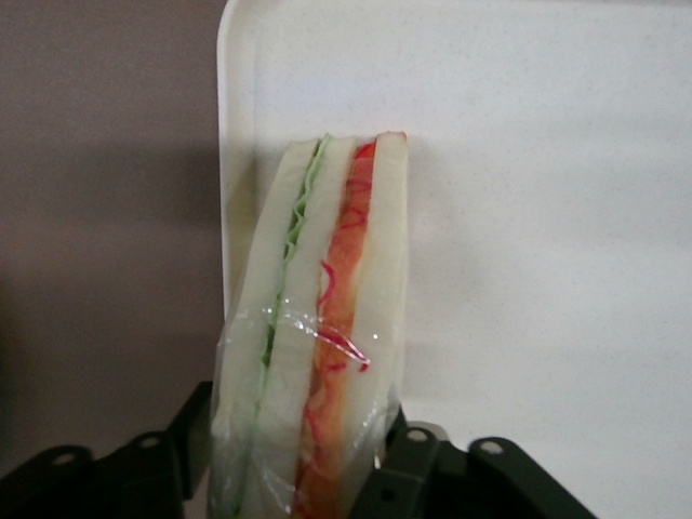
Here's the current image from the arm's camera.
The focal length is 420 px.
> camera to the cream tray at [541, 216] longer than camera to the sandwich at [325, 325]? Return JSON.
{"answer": true}
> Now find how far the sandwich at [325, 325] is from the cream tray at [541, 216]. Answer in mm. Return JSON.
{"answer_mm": 104}
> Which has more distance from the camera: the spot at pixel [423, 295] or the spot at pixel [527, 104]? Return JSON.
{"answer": "spot at pixel [423, 295]"}
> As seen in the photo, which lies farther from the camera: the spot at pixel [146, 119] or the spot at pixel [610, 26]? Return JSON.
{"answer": "spot at pixel [146, 119]"}
